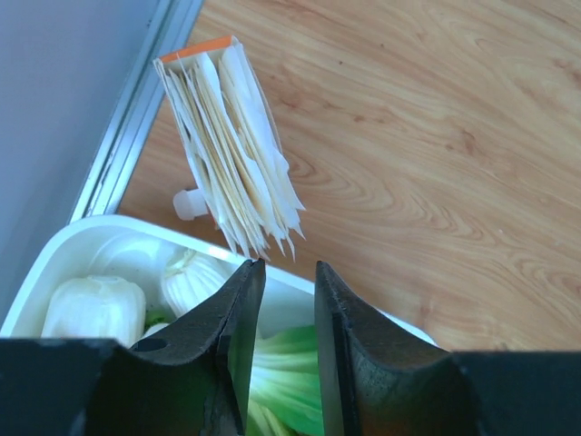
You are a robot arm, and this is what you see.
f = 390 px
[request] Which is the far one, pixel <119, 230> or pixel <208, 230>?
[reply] Pixel <208, 230>
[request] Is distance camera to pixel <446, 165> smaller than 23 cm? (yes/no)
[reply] No
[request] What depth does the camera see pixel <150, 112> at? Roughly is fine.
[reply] 38 cm
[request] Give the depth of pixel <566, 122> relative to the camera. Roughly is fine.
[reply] 40 cm
